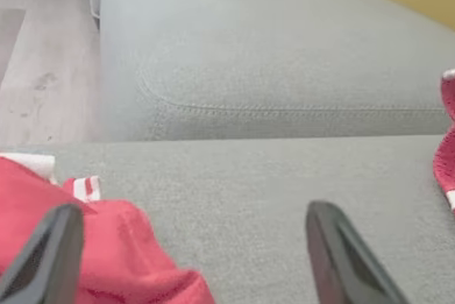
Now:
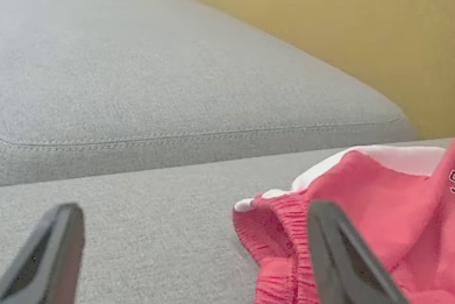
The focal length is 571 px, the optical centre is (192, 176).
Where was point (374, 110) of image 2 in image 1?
out of view
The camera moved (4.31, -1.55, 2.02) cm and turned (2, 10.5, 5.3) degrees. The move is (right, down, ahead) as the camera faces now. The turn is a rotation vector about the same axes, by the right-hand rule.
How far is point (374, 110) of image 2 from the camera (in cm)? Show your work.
Match in image 1: out of view, so can't triangulate
Estimated depth ≈ 72.2 cm
